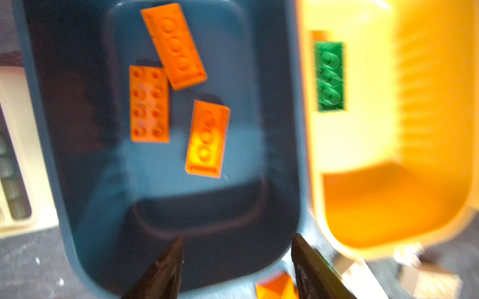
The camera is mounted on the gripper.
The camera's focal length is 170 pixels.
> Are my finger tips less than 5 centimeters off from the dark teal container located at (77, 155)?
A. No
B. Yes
A
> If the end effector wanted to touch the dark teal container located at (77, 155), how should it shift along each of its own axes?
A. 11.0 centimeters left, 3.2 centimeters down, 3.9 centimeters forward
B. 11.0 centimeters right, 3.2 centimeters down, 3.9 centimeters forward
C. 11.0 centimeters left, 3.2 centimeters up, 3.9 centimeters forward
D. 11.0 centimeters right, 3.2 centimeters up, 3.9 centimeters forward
C
